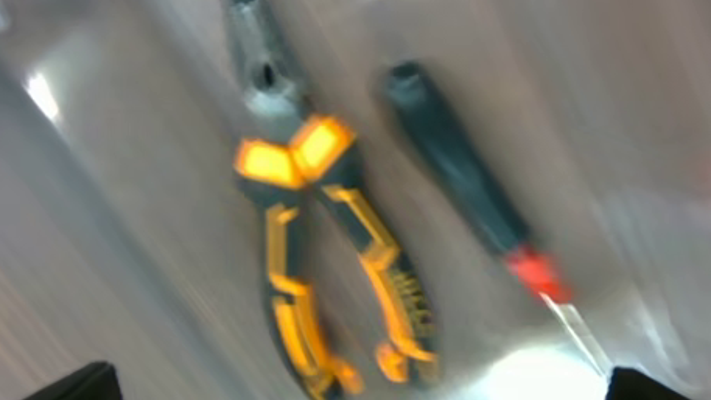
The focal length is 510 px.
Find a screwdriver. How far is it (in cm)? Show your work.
Pixel: (416, 98)
Endpoints: (478, 234), (516, 210)
Apparent span = sqrt((516 - 478)**2 + (234 - 210)**2) = 45 px
Real span ~ 1.6 cm
Depth = focal length * real span / apparent span = 510 * 1.6 / 45 = 18.1 cm
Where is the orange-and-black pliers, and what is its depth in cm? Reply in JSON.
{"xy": [297, 159], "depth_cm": 16.1}
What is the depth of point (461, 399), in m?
0.210
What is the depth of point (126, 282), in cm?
20.0
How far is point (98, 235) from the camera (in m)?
0.194
